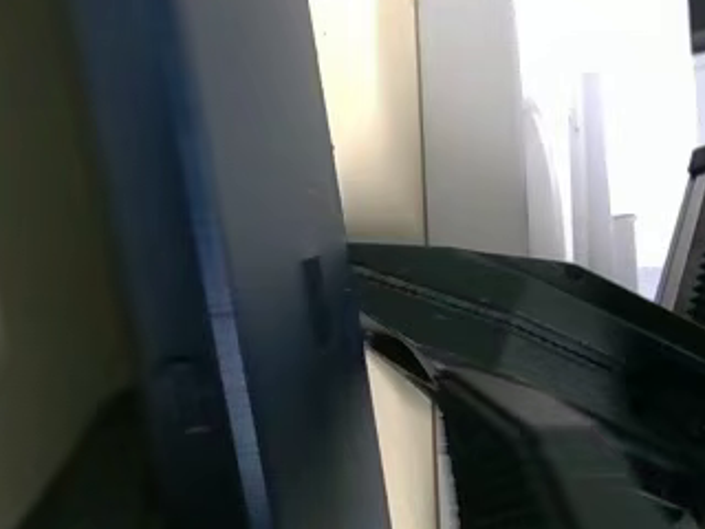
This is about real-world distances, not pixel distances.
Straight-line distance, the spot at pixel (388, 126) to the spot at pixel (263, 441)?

roughly 13.6 cm

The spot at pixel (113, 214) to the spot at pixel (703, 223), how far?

roughly 14.4 cm

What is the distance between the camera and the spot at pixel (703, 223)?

roughly 17.9 cm

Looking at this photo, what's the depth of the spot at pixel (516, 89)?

roughly 20.0 cm

